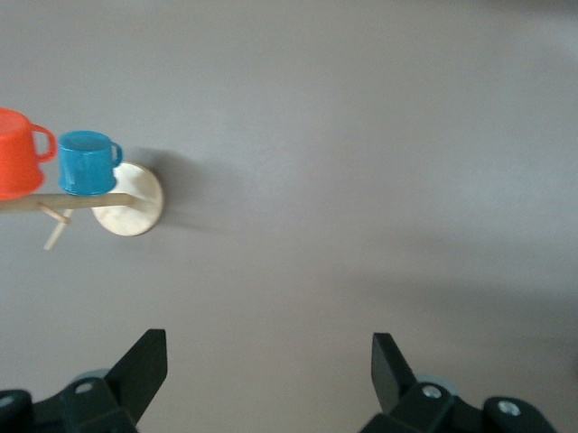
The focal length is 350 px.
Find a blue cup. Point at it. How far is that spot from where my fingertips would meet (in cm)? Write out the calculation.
Where the fingertips would meet: at (269, 352), depth: about 16.4 cm
Blue cup: at (88, 155), depth: about 45.3 cm
Forward = object depth - fingertip depth = 45.3 - 16.4 = 28.9 cm
Right of the fingertips: about -25.4 cm
Down from the fingertips: about -14.7 cm
Total distance = sqrt(forward^2 + right^2 + down^2) = sqrt(28.9^2 + (-25.4)^2 + (-14.7)^2) = 41.2 cm
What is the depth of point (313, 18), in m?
0.57
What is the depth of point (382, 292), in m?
0.59
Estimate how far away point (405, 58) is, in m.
0.56
